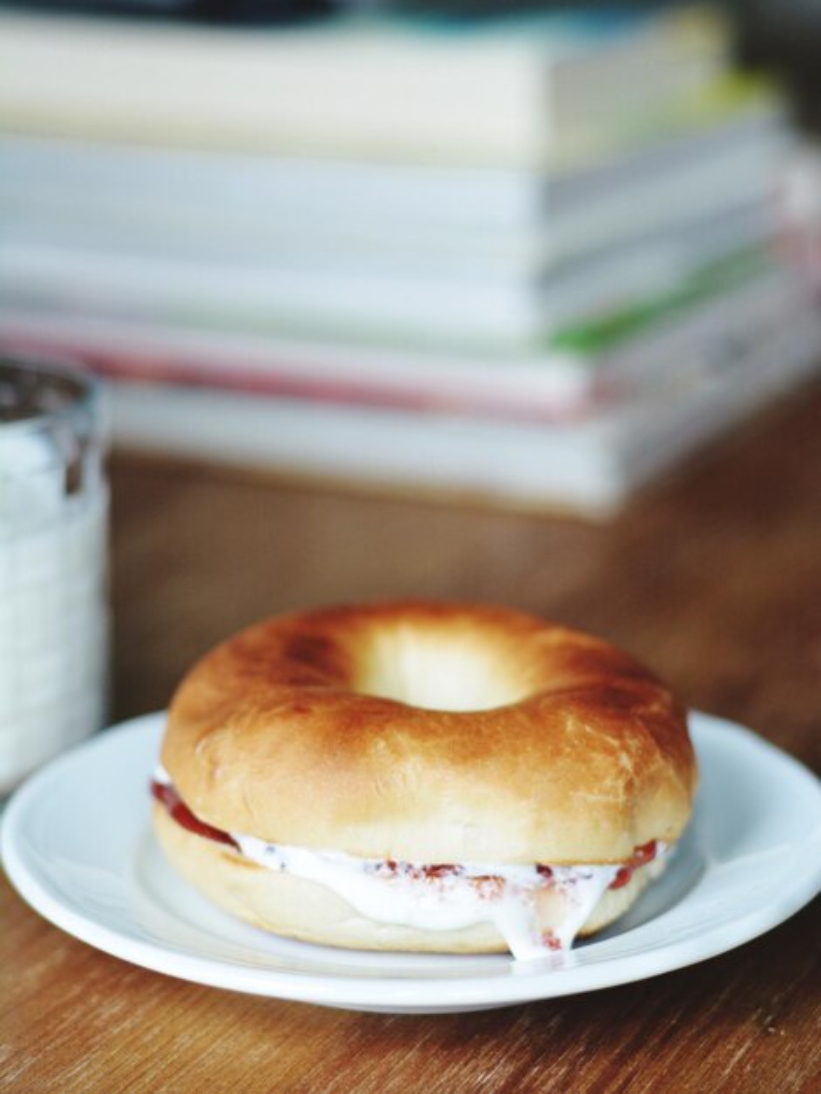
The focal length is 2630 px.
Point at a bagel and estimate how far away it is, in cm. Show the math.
Position in the image: (421, 780)
Endpoints: (159, 769), (694, 785)
Size in pixels = √((694 - 159)² + (785 - 769)²) = 535 px
Actual size ≈ 10.3 cm
Distance = focal length · actual size / size in pixels = 2630 · 10.3 / 535 = 50.6 cm
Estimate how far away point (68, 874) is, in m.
0.536
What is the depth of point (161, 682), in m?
0.692
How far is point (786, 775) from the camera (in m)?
0.576
